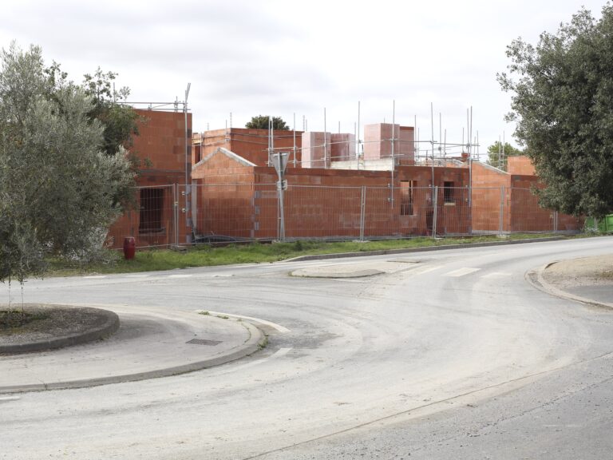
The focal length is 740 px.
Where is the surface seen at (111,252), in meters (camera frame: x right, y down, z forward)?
(-2.85, 0.33, 10.83)

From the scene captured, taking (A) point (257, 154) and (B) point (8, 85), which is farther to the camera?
(A) point (257, 154)

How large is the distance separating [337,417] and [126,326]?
544cm

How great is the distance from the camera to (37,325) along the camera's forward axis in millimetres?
10141

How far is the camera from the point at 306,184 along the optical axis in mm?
31438

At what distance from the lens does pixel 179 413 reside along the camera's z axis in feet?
22.1

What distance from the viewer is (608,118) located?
50.5 feet

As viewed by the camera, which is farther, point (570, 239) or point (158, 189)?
point (570, 239)

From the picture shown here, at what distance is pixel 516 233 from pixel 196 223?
15681 mm

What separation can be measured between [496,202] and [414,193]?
6.50m

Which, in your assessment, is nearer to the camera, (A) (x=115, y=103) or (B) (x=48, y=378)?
(B) (x=48, y=378)

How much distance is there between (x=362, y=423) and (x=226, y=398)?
62.1 inches

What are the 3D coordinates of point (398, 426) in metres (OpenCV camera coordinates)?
(0.78, 1.66, 6.28)

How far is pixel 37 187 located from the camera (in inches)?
385

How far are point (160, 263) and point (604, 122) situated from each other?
43.3 feet

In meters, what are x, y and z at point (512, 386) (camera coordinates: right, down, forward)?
(2.14, 1.62, 7.68)

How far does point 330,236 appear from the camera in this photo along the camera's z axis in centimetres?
3162

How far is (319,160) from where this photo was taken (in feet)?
130

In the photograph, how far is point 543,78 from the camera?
55.4 feet

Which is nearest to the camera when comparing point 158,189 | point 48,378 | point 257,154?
point 48,378

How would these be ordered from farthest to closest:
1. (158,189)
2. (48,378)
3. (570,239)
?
1. (570,239)
2. (158,189)
3. (48,378)

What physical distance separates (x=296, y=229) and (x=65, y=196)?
21085 mm

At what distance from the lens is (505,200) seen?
124 ft
